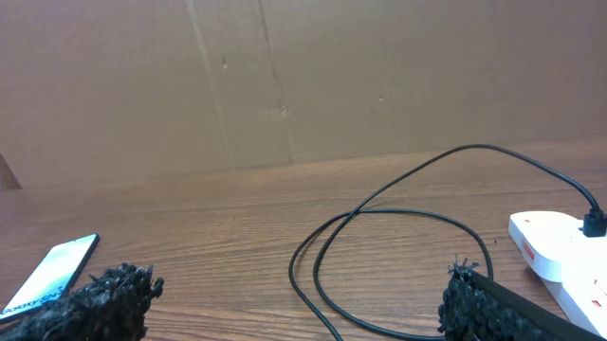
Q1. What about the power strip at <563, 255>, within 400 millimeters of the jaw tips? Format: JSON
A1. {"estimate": true}

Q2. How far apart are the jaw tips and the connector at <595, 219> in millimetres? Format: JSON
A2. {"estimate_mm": 286}

